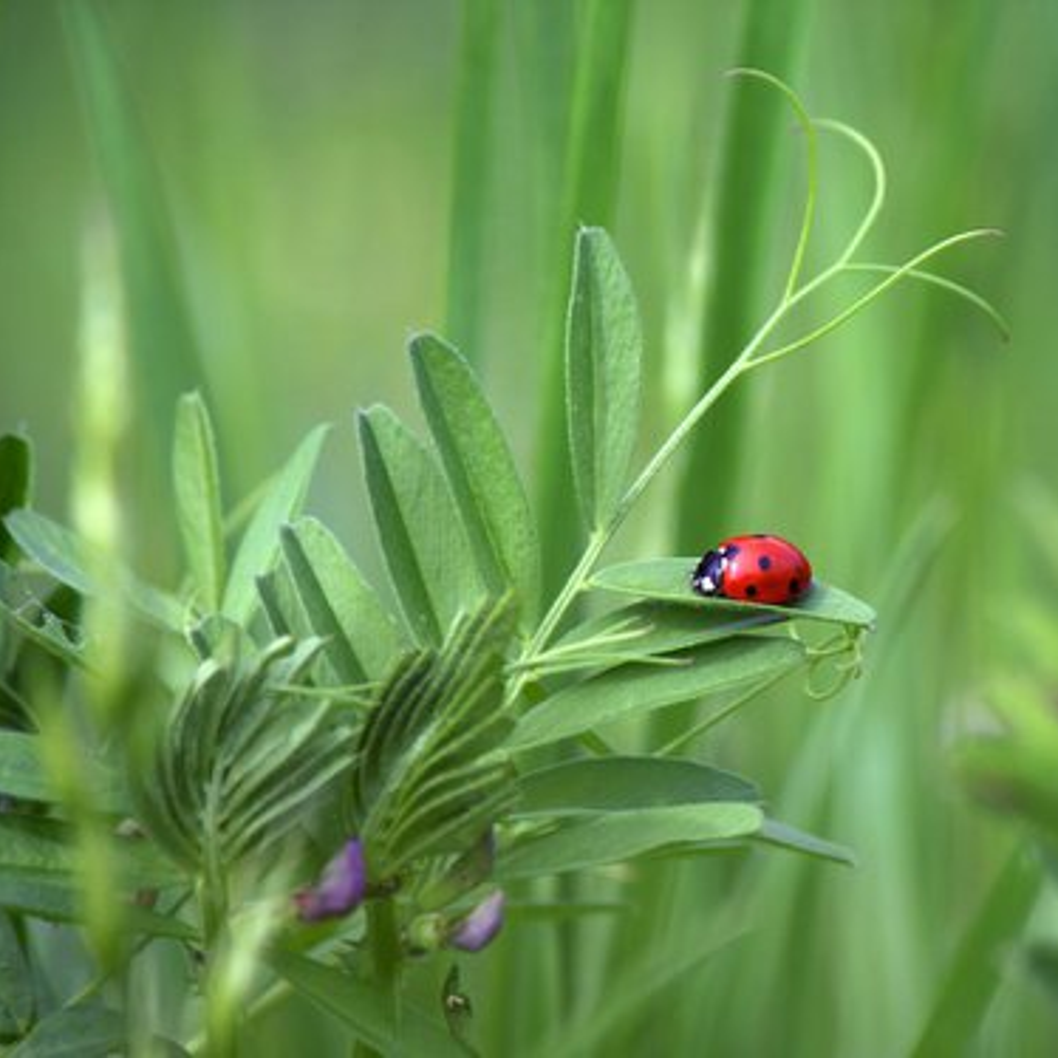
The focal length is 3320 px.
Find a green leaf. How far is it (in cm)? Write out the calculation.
Location: (601, 374)
Endpoints: (601, 230), (601, 527)
Span in the image = 527 - 230 = 297 px
Actual span ≈ 1.8 cm
Distance from the camera = focal length × actual span / span in the image = 3320 × 1.8 / 297 = 20.1 cm
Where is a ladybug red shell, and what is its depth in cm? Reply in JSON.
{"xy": [753, 570], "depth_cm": 20.4}
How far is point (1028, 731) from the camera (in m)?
0.270
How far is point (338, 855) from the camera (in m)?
0.190
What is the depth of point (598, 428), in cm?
20.6
